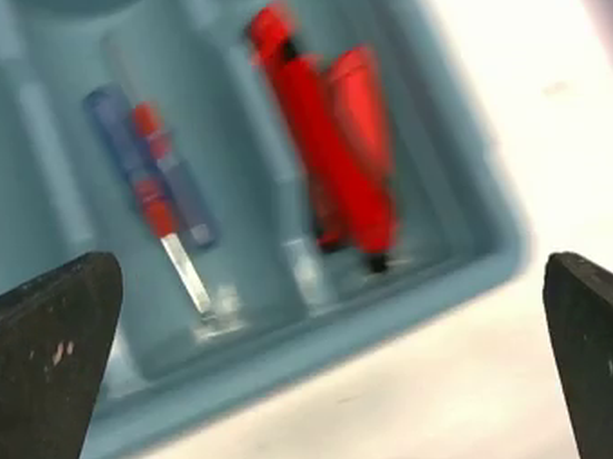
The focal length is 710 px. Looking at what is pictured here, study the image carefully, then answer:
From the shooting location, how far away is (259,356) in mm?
371

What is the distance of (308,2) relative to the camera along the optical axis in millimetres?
520

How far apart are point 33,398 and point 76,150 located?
1.128 feet

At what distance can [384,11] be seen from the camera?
0.476 meters

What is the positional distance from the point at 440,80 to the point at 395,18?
0.052 meters

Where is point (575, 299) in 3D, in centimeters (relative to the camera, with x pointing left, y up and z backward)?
(-4.9, -1.3, -12.7)

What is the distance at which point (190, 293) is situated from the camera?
43.9cm

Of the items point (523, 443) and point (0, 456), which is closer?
point (0, 456)

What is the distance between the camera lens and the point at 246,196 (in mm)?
441

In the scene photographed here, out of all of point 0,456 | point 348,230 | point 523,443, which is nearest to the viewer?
point 0,456

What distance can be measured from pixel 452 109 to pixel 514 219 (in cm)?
8.3

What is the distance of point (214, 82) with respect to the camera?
1.451ft

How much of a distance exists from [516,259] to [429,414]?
0.420ft

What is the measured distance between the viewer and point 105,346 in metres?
0.148

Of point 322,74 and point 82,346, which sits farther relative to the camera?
point 322,74

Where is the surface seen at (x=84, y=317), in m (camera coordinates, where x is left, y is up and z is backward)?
(0.041, -0.016, -0.135)

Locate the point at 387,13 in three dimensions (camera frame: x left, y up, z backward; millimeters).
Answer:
(-56, 148, -473)

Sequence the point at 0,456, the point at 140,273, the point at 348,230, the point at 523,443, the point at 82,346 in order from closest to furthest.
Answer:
the point at 0,456 < the point at 82,346 < the point at 140,273 < the point at 348,230 < the point at 523,443

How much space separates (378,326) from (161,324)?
0.129m

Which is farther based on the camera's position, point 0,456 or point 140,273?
point 140,273

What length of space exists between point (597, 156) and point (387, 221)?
0.878 ft

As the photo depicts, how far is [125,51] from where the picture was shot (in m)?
0.469

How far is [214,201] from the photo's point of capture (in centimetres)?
45.5
